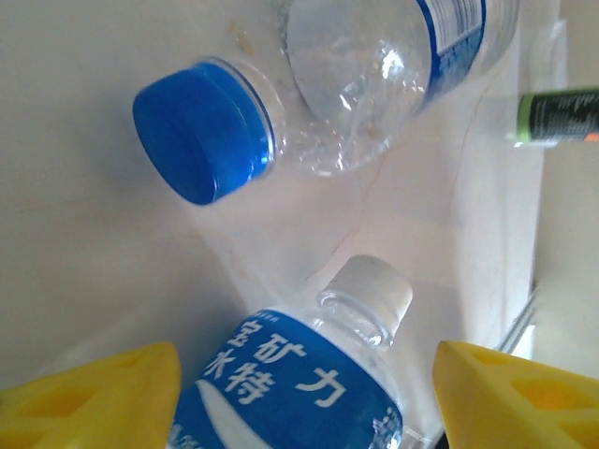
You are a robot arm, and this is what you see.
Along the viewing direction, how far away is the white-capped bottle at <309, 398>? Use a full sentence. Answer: The white-capped bottle at <309, 398> appears at a camera distance of 89 mm.
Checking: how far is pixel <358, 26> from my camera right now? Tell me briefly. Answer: Pixel <358, 26> has a depth from the camera of 95 mm.
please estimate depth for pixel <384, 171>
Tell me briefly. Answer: Pixel <384, 171> lies at roughly 202 mm from the camera.
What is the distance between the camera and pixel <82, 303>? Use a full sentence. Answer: Relative to the camera, pixel <82, 303> sits at a depth of 99 mm.
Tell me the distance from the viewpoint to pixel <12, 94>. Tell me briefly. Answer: The z-distance from the camera to pixel <12, 94> is 83 mm.
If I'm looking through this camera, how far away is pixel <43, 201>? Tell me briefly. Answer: The photo places pixel <43, 201> at a depth of 89 mm.
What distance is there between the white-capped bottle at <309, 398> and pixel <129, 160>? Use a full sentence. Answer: The straight-line distance between the white-capped bottle at <309, 398> and pixel <129, 160> is 80 mm.
